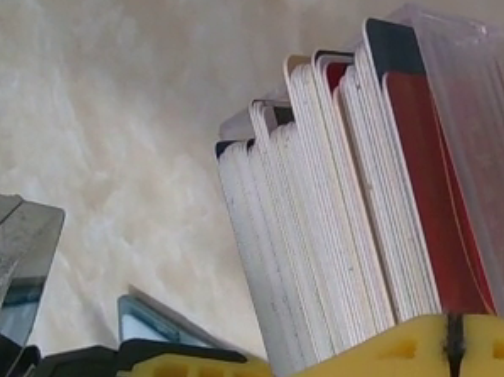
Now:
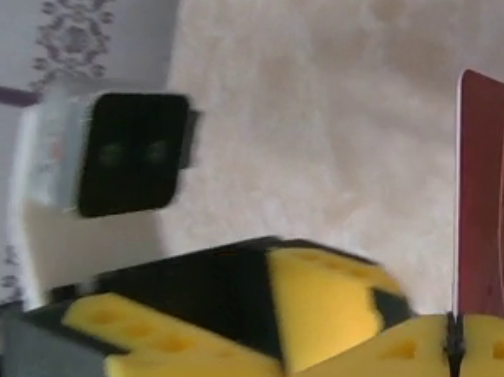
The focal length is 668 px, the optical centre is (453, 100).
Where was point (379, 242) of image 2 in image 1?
[141, 233]
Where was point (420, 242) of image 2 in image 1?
[179, 233]
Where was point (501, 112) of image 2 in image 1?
moved
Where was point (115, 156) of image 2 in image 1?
moved
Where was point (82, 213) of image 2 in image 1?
moved
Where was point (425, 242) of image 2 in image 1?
[184, 234]
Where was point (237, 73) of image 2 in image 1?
out of view
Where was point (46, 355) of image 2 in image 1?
out of view
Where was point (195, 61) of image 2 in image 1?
out of view
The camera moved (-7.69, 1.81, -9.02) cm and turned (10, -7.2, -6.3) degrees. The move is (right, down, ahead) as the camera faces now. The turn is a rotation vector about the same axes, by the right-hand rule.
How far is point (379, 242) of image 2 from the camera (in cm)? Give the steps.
In image 1: (141, 233)
Lens distortion: small
Corrected for the turn = (141, 233) rotated by (-10, 7.2, 6.3) degrees = (208, 318)
Parallax in x = 208 - 379 = -171 px
Pixels from centre = 208 - 453 = -245 px
Depth = (focal length * move right - pixels from centre * move ahead) / parallax = (668 * (-7.69) - (-245) * (-9.02)) / (-171) = (-5136.92 - 2209.9) / (-171) = -7346.82 / (-171) = 43.0 cm
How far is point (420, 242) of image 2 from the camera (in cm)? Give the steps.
In image 1: (179, 233)
Lens distortion: small
Corrected for the turn = (179, 233) rotated by (-10, 7.2, 6.3) degrees = (243, 324)
Parallax in x = 243 - 420 = -177 px
Pixels from centre = 243 - 453 = -210 px
Depth = (focal length * move right - pixels from centre * move ahead) / parallax = (668 * (-7.69) - (-210) * (-9.02)) / (-177) = (-5136.92 - 1894.2) / (-177) = -7031.12 / (-177) = 39.7 cm
